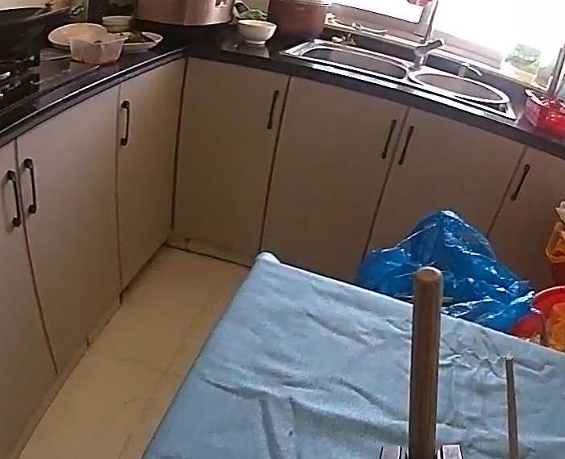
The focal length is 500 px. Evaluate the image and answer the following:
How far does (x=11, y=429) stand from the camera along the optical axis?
3.446 ft

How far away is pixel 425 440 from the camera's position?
0.104m

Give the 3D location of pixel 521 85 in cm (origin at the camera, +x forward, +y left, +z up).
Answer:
(170.4, -87.2, 59.2)

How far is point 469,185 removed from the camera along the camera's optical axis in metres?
1.442

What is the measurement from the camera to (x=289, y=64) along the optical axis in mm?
1455

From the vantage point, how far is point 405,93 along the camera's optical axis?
138.5 centimetres

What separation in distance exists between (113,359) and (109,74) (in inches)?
31.66

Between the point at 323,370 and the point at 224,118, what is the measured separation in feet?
3.953

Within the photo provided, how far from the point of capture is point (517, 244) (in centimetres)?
147.1

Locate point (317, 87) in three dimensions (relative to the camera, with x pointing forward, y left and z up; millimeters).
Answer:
(1457, -88, 428)

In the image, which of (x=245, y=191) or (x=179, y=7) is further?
(x=245, y=191)

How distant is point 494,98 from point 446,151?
12.12 inches

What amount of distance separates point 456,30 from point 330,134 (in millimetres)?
785

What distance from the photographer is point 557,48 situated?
1673 mm

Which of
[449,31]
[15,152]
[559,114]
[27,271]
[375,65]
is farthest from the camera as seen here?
[449,31]

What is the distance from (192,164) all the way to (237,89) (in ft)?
1.061

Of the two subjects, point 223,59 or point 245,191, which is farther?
point 245,191

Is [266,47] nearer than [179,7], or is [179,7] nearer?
[179,7]

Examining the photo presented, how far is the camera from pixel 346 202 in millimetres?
1600

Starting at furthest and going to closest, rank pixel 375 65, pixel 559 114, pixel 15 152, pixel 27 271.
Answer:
pixel 375 65 > pixel 559 114 > pixel 27 271 > pixel 15 152

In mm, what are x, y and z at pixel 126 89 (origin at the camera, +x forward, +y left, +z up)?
(1264, 433, 384)

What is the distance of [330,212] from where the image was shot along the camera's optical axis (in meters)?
1.636

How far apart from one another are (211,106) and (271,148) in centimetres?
24.6
